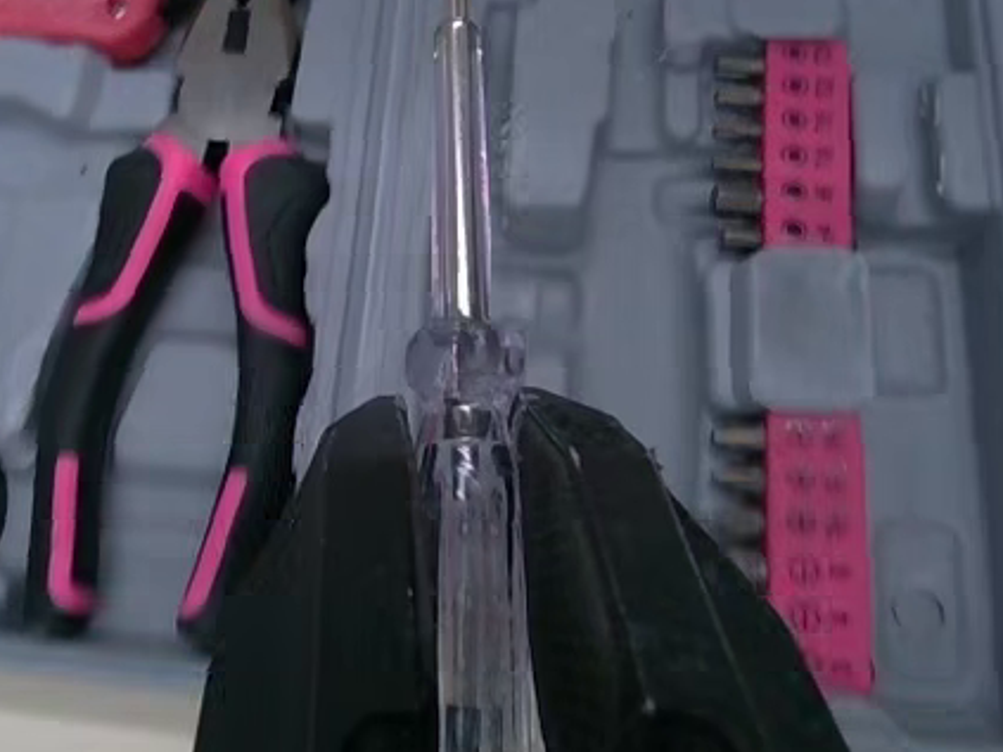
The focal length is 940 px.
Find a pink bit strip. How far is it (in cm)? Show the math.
Position in the image: (183, 176)
Edge pixels: (120, 312), (186, 152)
Span in the image = √((186 - 120)² + (312 - 152)²) = 173 px
Actual span ≈ 3.6 cm
Depth = focal length · actual span / span in the image = 940 · 3.6 / 173 = 19.6 cm
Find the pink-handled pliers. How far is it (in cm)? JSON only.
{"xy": [221, 141], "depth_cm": 19.9}
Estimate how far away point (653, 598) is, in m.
0.063
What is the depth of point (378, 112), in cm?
19.5
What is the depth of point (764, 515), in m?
0.163
